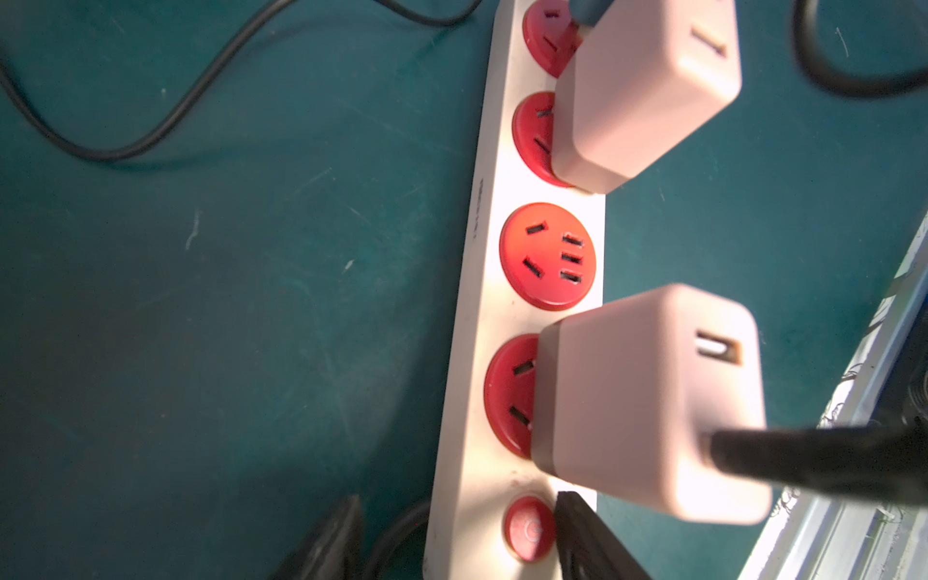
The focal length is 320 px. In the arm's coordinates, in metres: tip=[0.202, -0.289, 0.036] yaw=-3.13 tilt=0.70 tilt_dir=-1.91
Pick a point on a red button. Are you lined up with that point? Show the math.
Red button: at (529, 518)
Going straight down, the gripper lands at: (459, 492)
Offset right in the picture ≈ 0.017 m
Offset up in the picture ≈ -0.004 m
Picture right, in the arm's axes = (cos(yaw), sin(yaw)) = (cos(-3.13), sin(-3.13)) = (-1.000, -0.012)
Picture up, in the arm's axes = (-sin(yaw), cos(yaw)) = (0.012, -1.000)
Move = offset right × picture right + offset up × picture up = 0.017 × (-1.000, -0.012) + (-0.004) × (0.012, -1.000) = (-0.017, 0.004) m
New position = tip + move = (0.202, -0.289) + (-0.017, 0.004) = (0.185, -0.285) m
Length of the move = √((-0.017)² + 0.004²) = 0.017 m
Lined up (within 0.02 m)? 0.017 < 0.02, so yes
